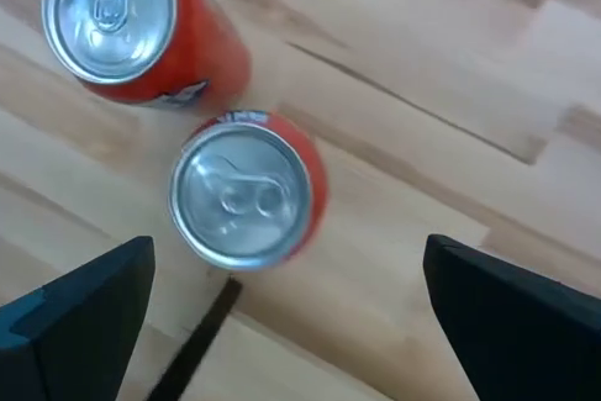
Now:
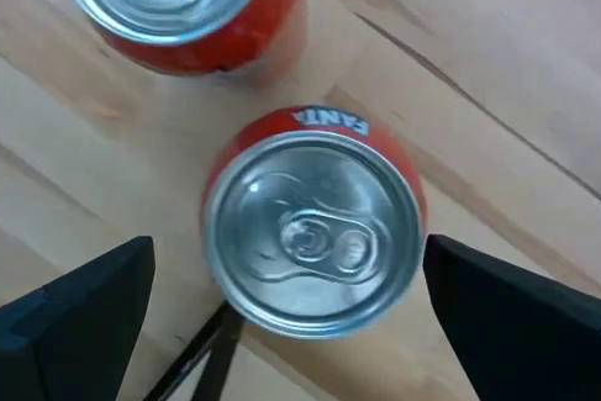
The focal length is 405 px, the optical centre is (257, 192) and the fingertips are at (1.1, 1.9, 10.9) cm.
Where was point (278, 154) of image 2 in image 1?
[209, 145]
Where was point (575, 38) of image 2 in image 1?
[459, 32]
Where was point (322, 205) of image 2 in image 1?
[244, 173]
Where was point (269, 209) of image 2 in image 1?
[210, 181]
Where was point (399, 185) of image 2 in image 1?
[291, 151]
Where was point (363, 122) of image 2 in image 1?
[265, 115]
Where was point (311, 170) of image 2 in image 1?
[233, 152]
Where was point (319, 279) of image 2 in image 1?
[251, 225]
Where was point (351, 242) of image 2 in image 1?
[267, 195]
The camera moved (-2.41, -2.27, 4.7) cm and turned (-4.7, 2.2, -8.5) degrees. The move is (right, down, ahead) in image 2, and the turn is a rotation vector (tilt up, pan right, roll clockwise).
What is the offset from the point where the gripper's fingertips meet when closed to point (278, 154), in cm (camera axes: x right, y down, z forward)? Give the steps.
Match in image 1: (209, 145)
Lens distortion: small
Corrected for the turn = (209, 145) rotated by (4.7, -2.2, 8.5) degrees = (203, 103)
Shift in x = 203 − 278 = -75 px
Pixels from centre = 203 − 257 = -54 px
Depth = (focal length × move right − pixels from centre × move ahead) ÷ shift = (405 × (-2.41) − (-54) × 4.7) ÷ (-75) = (-976.05 − (-253.8)) ÷ (-75) = -722.25 ÷ (-75) = 9.6 cm
Right of the camera = (x − centre x) × depth ÷ focal length = (278 − 257) × 9.6 ÷ 405 = 0.5 cm
Down from the camera = (y − centre y) × depth ÷ focal length = (154 − 192) × 9.6 ÷ 405 = -0.9 cm
Offset = (right, down, depth) − fingertips = (0.5, -0.9, 9.6) − (1.1, 1.9, 10.9) = (-0.6, -2.8, -1.3) cm
Between the fingers? no
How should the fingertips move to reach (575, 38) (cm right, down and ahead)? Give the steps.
Match in image 1: (459, 32)
Lens distortion: small
Corrected for the turn = (459, 32) rotated by (4.7, -2.2, 8.5) degrees = (470, 27)
Shift in x = 470 − 575 = -105 px
Pixels from centre = 470 − 257 = 213 px
Depth = (focal length × move right − pixels from centre × move ahead) ÷ shift = (405 × (-2.41) − 213 × 4.7) ÷ (-105) = (-976.05 − 1001.1) ÷ (-105) = -1977.15 ÷ (-105) = 18.8 cm
Right of the camera ≈ 15.0 cm
Down from the camera ≈ -7.3 cm
Offset = (right, down, depth) − fingertips = (15.0, -7.3, 18.8) − (1.1, 1.9, 10.9) = (13.9, -9.2, 7.9) cm
Between the fingers? no
